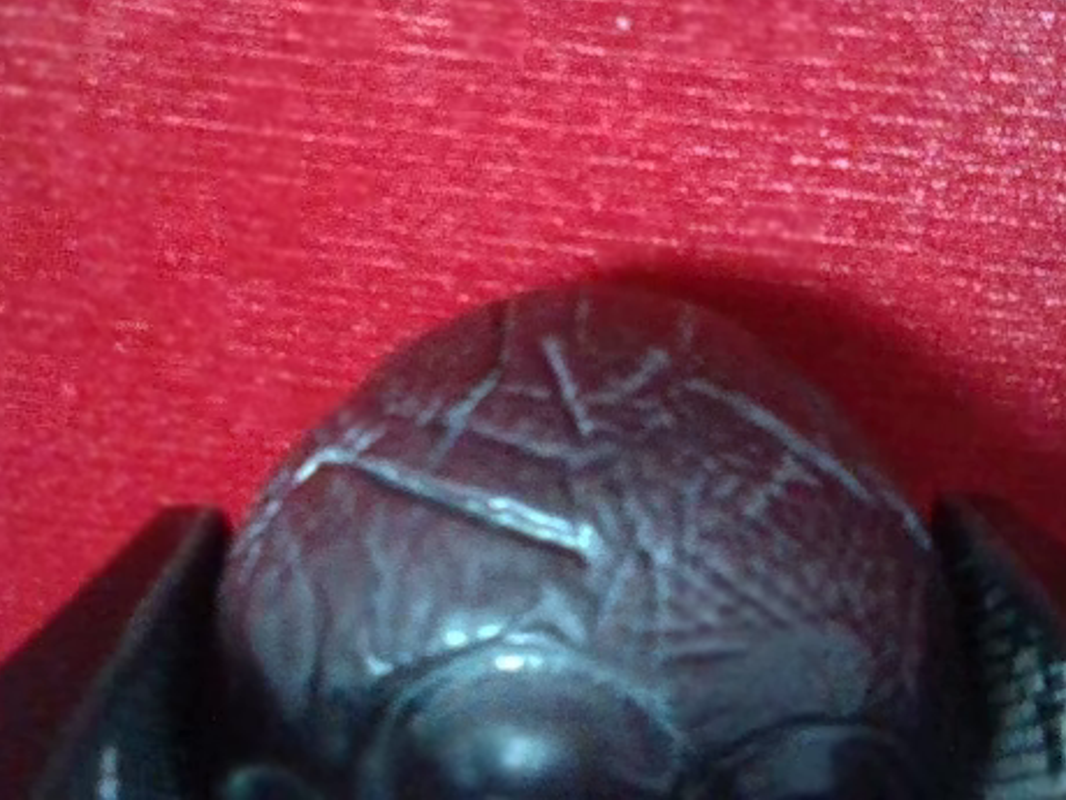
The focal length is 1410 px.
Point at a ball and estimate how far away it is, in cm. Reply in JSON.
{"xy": [582, 569], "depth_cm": 8.2}
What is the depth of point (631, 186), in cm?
12.5
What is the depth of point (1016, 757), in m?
0.09
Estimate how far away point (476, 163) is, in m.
0.12
